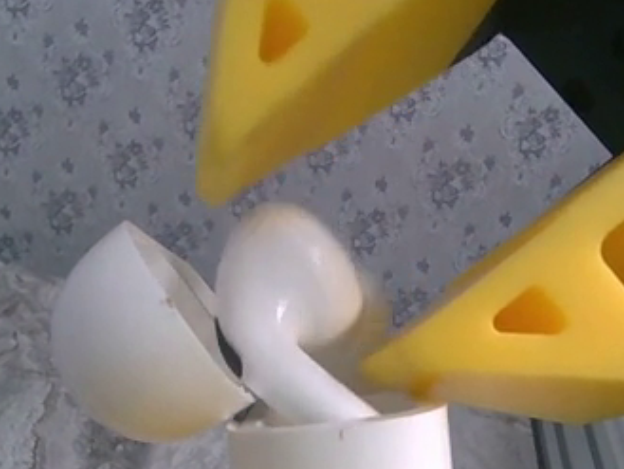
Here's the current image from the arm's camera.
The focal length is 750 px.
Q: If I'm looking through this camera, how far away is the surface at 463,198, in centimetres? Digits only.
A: 65.6
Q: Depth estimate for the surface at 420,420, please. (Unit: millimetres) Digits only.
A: 62
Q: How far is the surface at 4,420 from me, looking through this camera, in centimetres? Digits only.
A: 48.7
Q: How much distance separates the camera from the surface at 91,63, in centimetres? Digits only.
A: 66.5
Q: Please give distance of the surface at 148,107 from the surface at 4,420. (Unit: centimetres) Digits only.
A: 30.4
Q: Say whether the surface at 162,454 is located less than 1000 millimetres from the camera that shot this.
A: Yes
